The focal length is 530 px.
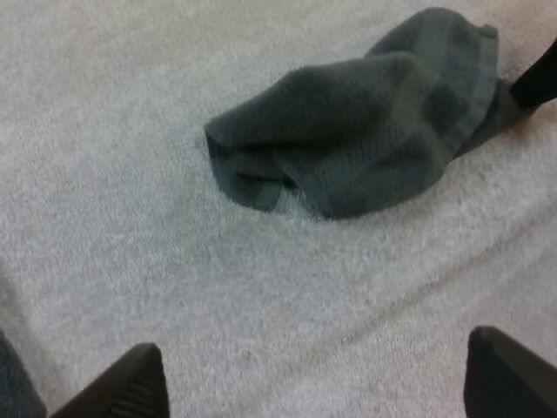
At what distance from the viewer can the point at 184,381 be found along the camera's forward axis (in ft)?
1.133

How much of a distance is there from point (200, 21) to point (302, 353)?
28.8 centimetres

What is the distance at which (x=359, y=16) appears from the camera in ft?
1.597

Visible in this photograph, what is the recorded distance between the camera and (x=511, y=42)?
1.661 feet

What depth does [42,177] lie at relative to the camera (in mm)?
381

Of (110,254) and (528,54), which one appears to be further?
(528,54)

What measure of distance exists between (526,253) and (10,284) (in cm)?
37.7

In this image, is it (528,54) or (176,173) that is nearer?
(176,173)

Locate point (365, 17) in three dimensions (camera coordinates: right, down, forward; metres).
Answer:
(0.070, -0.183, 0.488)

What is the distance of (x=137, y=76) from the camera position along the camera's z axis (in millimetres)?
425

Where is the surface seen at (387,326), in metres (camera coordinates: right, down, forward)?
(0.070, 0.078, 0.382)

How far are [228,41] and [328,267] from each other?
8.37 inches

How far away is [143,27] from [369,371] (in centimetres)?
32.6

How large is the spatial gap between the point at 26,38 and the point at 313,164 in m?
0.251

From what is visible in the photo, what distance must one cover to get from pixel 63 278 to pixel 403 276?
240mm

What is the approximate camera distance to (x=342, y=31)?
477mm

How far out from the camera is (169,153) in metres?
0.404

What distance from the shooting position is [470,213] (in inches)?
16.90

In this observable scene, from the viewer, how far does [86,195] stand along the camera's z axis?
1.250 ft

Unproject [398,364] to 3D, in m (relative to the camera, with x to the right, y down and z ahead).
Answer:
(0.076, 0.102, 0.372)
